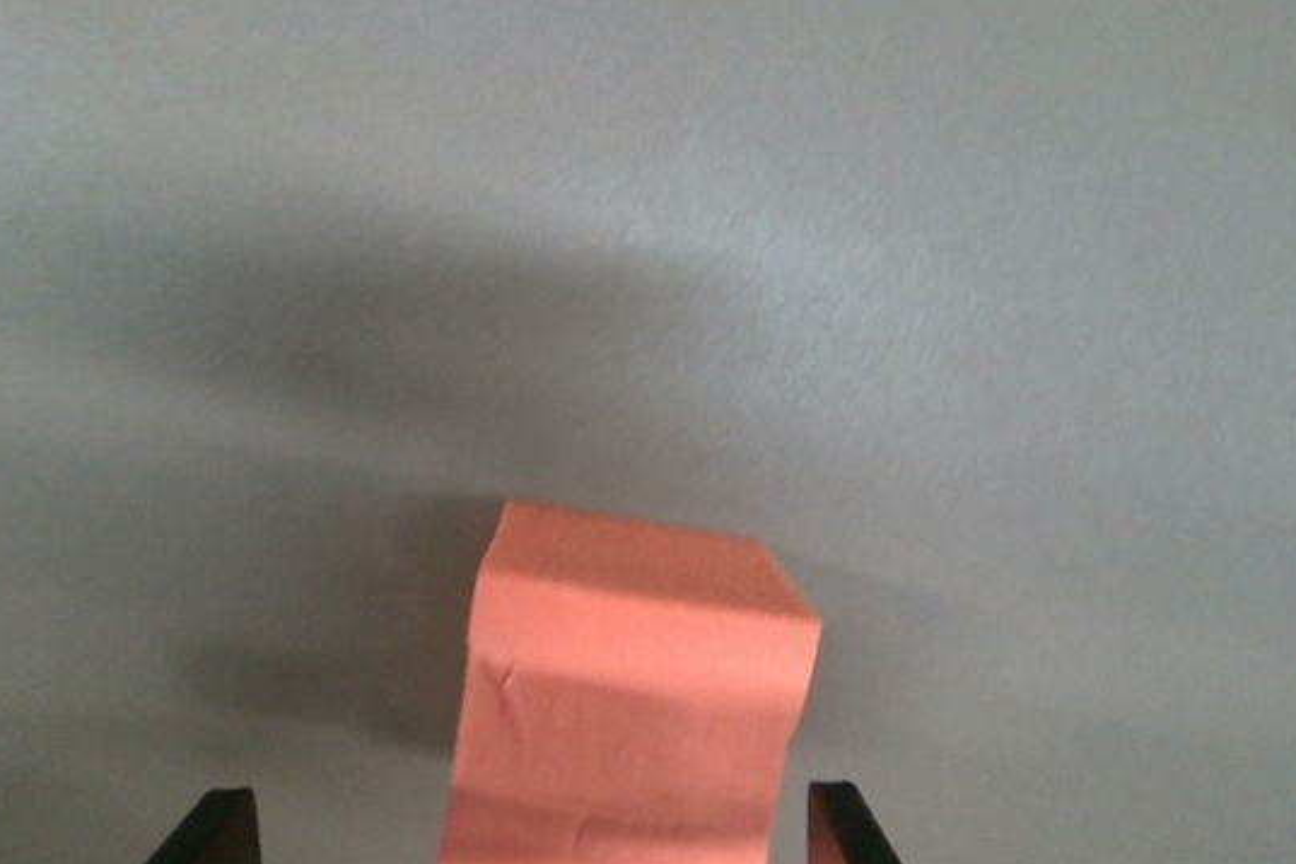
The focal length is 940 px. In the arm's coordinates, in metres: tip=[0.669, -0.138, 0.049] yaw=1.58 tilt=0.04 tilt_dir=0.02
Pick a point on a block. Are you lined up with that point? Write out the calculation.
Block: at (628, 727)
Where the gripper would land: (535, 804)
Gap right in the picture ≈ 0.016 m
Gap up in the picture ≈ 0.017 m
Picture right, in the arm's axes = (cos(yaw), sin(yaw)) = (cos(1.58), sin(1.58)) = (-0.009, 1.000)
Picture up, in the arm's axes = (-sin(yaw), cos(yaw)) = (-1.000, -0.009)
Move = gap right · picture right + gap up · picture up = 0.016 · (-0.009, 1.000) + 0.017 · (-1.000, -0.009) = (-0.017, 0.016) m
New position = tip + move = (0.669, -0.138) + (-0.017, 0.016) = (0.652, -0.122) m
Distance to move = √((-0.017)² + 0.016²) = 0.023 m
Lined up (within 0.02 m)? 0.023 ≥ 0.02, so no
